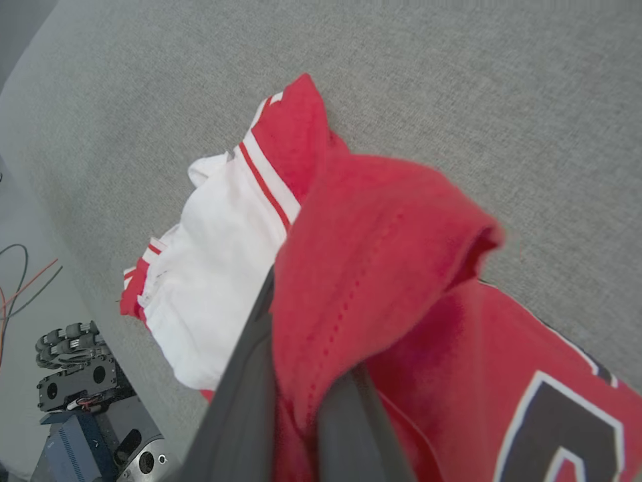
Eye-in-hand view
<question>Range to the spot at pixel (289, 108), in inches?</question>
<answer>7.2in.</answer>
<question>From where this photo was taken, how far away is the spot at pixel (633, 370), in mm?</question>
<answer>Close to 136mm.</answer>
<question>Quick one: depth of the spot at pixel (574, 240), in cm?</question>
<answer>I'd estimate 15.1cm.</answer>
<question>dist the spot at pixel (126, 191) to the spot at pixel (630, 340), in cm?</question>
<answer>Straight line: 31.2cm.</answer>
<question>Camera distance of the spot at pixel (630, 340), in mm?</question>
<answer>138mm from the camera.</answer>
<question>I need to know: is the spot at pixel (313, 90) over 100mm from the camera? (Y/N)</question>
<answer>Y</answer>
